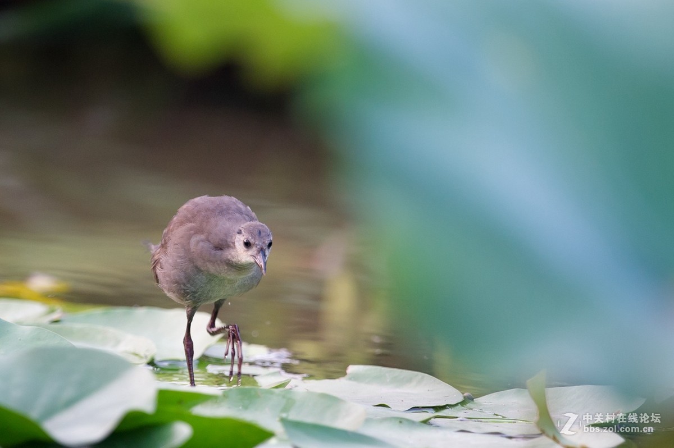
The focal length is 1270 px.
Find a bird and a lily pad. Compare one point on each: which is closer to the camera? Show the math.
Bird: pixel (212, 263), depth: about 155.5 cm
Lily pad: pixel (282, 407), depth: about 125.5 cm
Compare the depths: 125.5 < 155.5
Closer to the camera: lily pad
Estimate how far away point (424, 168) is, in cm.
69.8
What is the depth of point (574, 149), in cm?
69.5
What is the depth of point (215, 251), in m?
1.552
